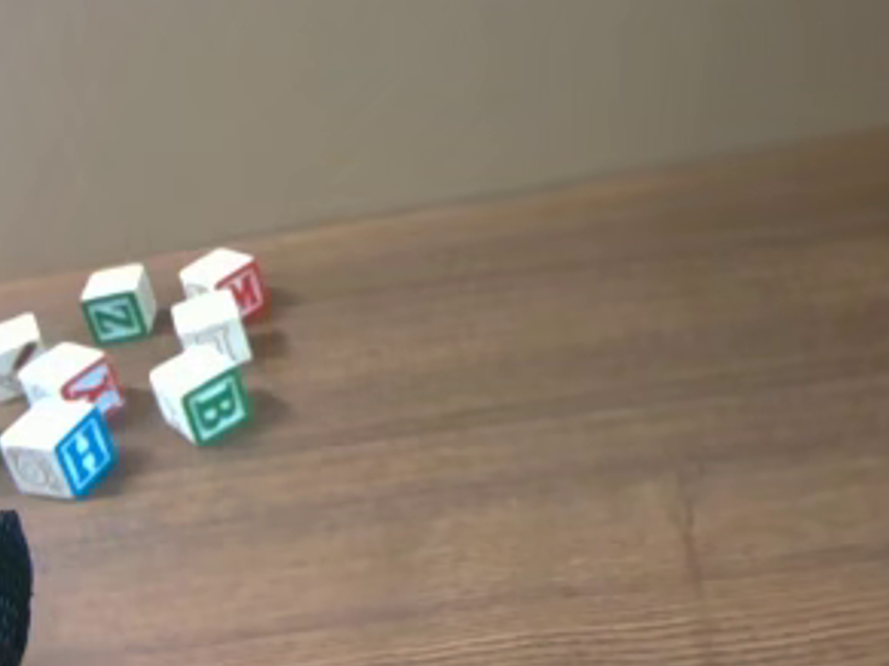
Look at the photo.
| which nearer the green-marked cube near [120, 300] vs the blue-marked cube near [59, 444] | blue-marked cube |
| the blue-marked cube near [59, 444] - width (cm) | 4.5 |
| real distance the blue-marked cube near [59, 444] to the green-marked cube near [120, 300] (cm) | 12.9 |
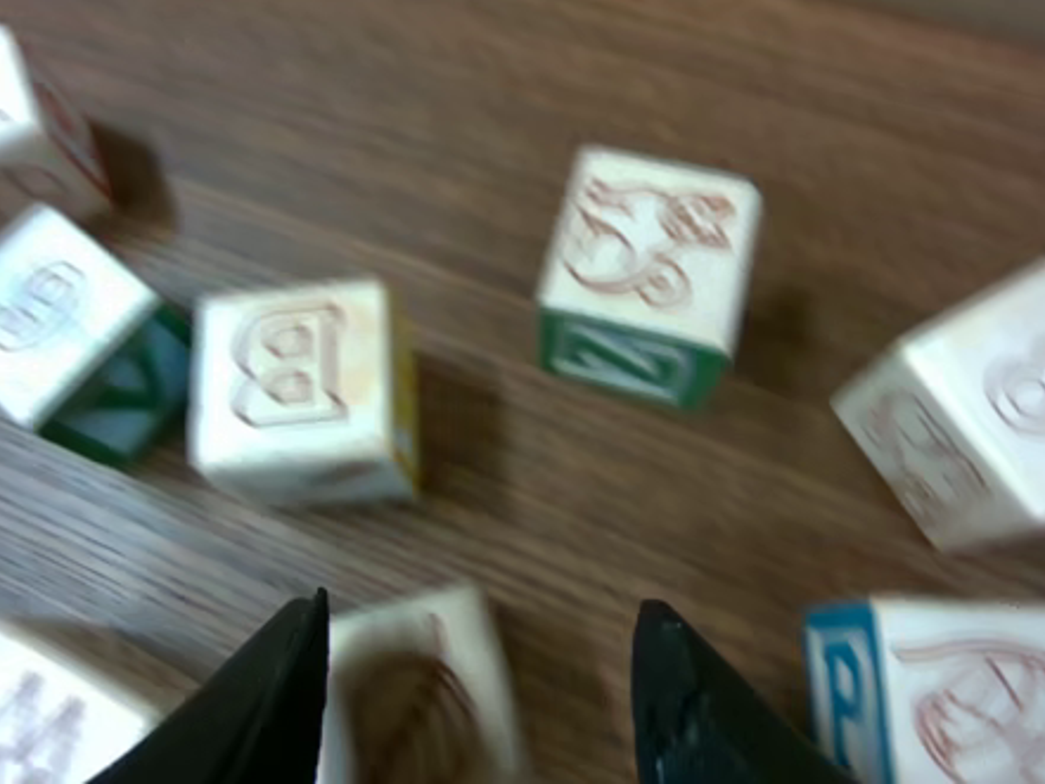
| the green-marked cube near [648, 261] - width (cm) | 3.1 |
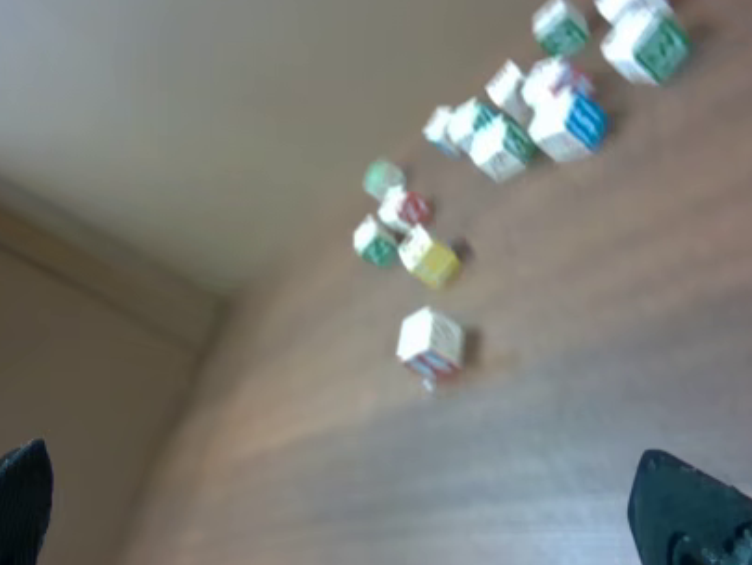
| the soccer-ball cube near [431, 333] - width (cm) | 4.9 |
